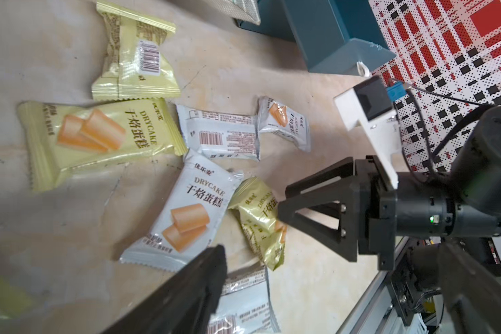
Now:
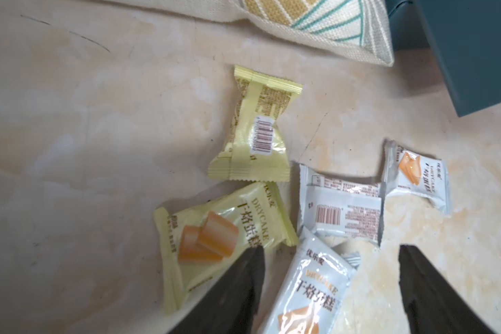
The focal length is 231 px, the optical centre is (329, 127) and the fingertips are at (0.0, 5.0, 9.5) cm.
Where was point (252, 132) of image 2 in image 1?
[138, 54]
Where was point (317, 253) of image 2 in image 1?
[205, 167]
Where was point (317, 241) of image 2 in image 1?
[203, 158]
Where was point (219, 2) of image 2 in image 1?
out of view
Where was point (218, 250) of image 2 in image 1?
[103, 143]
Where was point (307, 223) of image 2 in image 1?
[192, 146]
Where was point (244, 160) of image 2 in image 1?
[132, 80]
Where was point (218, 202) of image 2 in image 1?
[104, 106]
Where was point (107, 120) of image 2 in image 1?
out of view
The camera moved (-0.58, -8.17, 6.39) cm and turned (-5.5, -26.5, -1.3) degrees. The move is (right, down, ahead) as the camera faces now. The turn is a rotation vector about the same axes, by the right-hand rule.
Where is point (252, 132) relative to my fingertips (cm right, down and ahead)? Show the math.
Match in image 1: (138, 54)
Lens distortion: small
Without the rotation = (138, 54) rotated by (5.5, 26.5, 1.3) degrees = (274, 45)
Parallax in y = 45 - 132 = -87 px
Pixels from centre = 45 - 127 = -82 px
Depth = (focal length · move down - pixels from centre · move ahead) / parallax = (231 · (-8.17) - (-82) · 6.39) / (-87) = (-1887.27 - (-523.98)) / (-87) = -1363.29 / (-87) = 15.7 cm
Right of the camera = (x - centre x) · depth / focal length = (252 - 329) · 15.7 / 231 = -5.2 cm
Down from the camera = (y - centre y) · depth / focal length = (132 - 127) · 15.7 / 231 = 0.3 cm
Offset = (right, down, depth) - fingertips = (-5.2, 0.3, 15.7) - (0.0, 5.0, 9.5) = (-5.2, -4.7, 6.2) cm
If I closed now, would that point be between the fingertips? no
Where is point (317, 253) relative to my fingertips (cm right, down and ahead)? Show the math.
Match in image 1: (205, 167)
Lens distortion: small
Without the rotation = (205, 167) rotated by (5.5, 26.5, 1.3) degrees = (322, 139)
Parallax in y = 139 - 253 = -114 px
Pixels from centre = 139 - 127 = 12 px
Depth = (focal length · move down - pixels from centre · move ahead) / parallax = (231 · (-8.17) - 12 · 6.39) / (-114) = (-1887.27 - 76.68) / (-114) = -1963.95 / (-114) = 17.2 cm
Right of the camera ≈ -0.9 cm
Down from the camera ≈ 8.7 cm
Offset = (right, down, depth) - fingertips = (-0.9, 8.7, 17.2) - (0.0, 5.0, 9.5) = (-0.9, 3.7, 7.7) cm
If I closed now, would that point be between the fingertips? no
